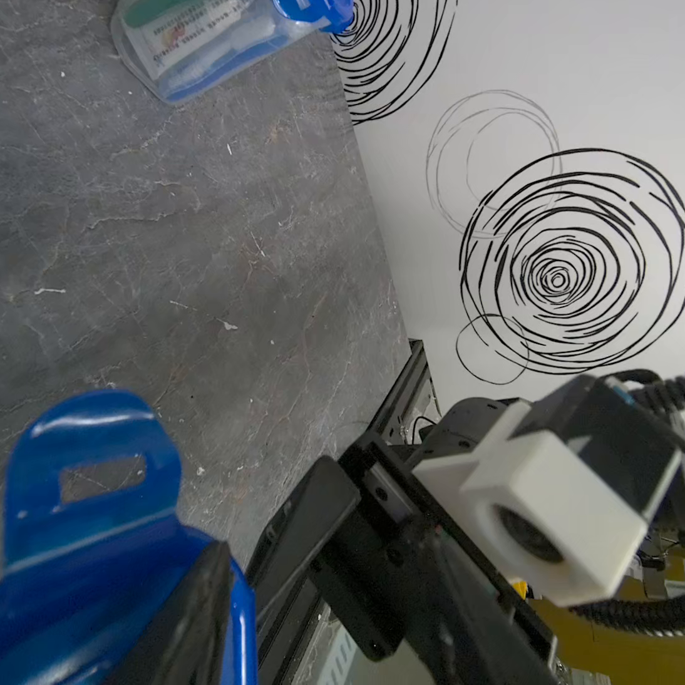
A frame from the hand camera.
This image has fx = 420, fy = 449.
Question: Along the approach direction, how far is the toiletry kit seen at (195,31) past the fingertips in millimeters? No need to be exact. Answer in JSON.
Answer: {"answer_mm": 245}

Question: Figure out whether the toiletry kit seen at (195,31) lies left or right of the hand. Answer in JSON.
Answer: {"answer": "left"}

